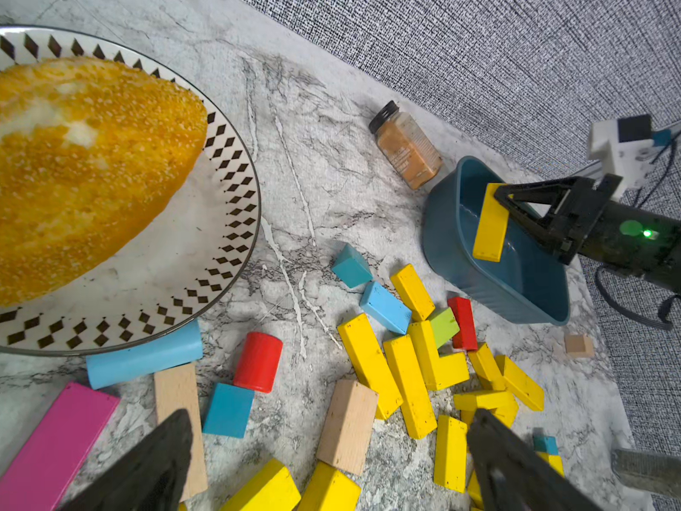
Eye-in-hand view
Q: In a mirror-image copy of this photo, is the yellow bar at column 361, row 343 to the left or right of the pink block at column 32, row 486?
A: left
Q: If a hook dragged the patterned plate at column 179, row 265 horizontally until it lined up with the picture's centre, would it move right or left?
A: right
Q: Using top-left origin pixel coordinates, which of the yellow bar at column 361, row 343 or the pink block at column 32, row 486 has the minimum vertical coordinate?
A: the yellow bar
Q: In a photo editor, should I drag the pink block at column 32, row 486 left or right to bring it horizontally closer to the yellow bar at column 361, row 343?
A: right
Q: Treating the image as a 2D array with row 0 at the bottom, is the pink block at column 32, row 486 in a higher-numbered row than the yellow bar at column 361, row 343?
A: no
